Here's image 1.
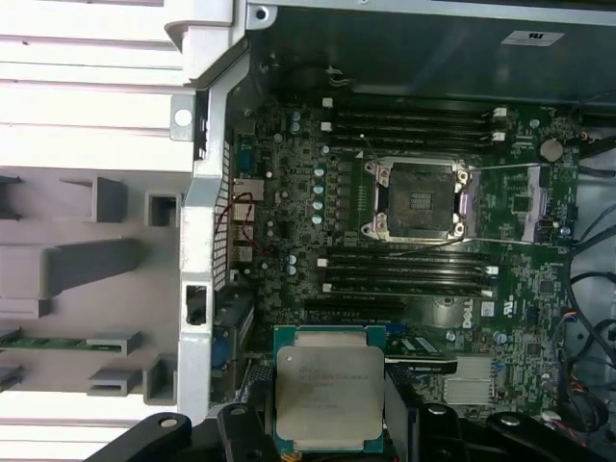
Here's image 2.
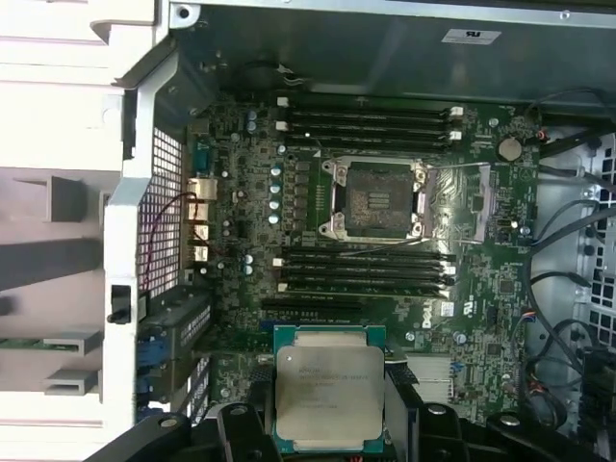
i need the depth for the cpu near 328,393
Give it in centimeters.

14.7

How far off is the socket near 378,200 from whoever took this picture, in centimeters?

33.9

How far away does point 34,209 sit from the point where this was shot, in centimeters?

34.5

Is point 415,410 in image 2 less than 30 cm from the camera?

Yes

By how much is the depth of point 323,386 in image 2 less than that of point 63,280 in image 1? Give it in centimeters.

8.3

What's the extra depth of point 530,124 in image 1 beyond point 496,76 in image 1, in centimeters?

5.2

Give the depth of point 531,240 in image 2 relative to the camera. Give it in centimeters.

34.4

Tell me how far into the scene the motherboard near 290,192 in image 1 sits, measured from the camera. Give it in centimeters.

34.0

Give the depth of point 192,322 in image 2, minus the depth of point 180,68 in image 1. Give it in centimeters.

-7.3

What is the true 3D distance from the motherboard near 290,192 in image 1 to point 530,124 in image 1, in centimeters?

22.5

